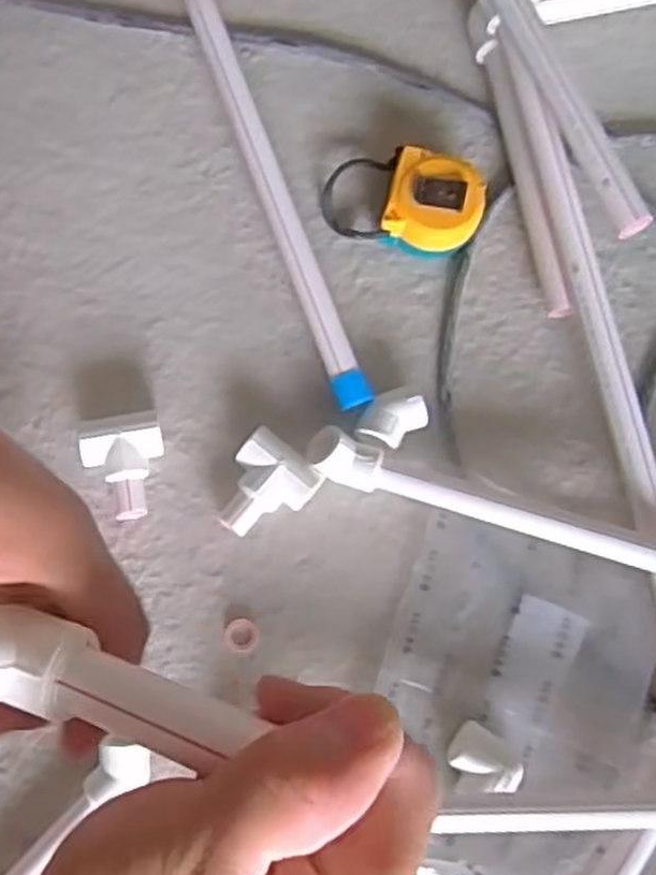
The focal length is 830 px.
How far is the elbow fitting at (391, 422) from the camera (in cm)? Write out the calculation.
Opposite edges: (356, 424), (428, 424)
Actual size ≈ 4.8 cm
Size in pixels = 428 − 356 = 72 px
Distance from the camera = focal length × actual size / size in pixels = 830 × 4.8 / 72 = 55.3 cm
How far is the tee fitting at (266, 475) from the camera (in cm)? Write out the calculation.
Opposite edges: (294, 451), (231, 532)
Actual size ≈ 6.6 cm
Size in pixels = √((294 − 231)² + (532 − 451)²) = 103 px
Distance from the camera = focal length × actual size / size in pixels = 830 × 6.6 / 103 = 53.2 cm
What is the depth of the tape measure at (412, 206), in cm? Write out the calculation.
Opposite edges: (327, 177), (486, 216)
Actual size ≈ 11.1 cm
Size in pixels = √((486 − 327)² + (216 − 177)²) = 164 px
Distance from the camera = focal length × actual size / size in pixels = 830 × 11.1 / 164 = 56.2 cm
